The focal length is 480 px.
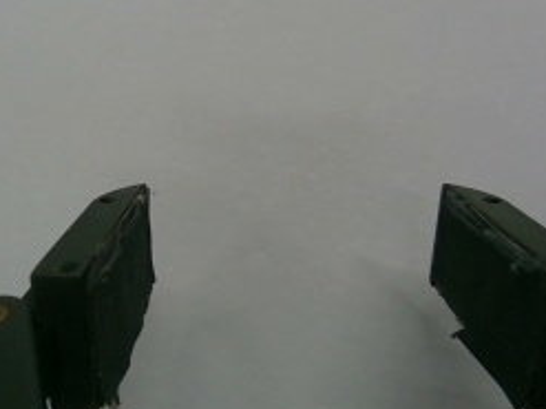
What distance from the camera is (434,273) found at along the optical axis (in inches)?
4.40

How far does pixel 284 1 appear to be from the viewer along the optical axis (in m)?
0.185

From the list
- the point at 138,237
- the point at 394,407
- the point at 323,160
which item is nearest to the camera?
the point at 138,237

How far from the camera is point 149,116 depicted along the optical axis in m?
0.155

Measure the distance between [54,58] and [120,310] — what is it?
130 millimetres

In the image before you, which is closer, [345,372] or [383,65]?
[345,372]

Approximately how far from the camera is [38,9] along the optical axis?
0.610 feet

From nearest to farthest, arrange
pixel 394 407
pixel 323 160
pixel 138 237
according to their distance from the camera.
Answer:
pixel 138 237
pixel 394 407
pixel 323 160

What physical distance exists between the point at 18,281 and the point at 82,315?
0.073 metres

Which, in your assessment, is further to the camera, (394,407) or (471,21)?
(471,21)

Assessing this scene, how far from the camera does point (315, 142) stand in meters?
0.148

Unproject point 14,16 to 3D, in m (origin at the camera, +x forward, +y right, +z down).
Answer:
(0.184, -0.103, -0.075)

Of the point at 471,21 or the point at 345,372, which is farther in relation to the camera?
the point at 471,21

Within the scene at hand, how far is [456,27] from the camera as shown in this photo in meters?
0.175

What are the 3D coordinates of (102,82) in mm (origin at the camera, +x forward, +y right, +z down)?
(163, -59, -42)

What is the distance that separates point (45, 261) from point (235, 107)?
0.100 metres

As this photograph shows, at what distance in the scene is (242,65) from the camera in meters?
0.166

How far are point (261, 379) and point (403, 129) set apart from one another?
86 millimetres

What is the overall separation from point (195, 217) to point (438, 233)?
0.067 meters

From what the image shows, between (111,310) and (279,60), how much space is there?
0.391 ft

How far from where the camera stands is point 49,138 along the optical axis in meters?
0.151

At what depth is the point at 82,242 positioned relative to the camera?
7.2 cm

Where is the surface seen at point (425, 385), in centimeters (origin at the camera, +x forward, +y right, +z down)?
(11.1, 3.4, 4.1)
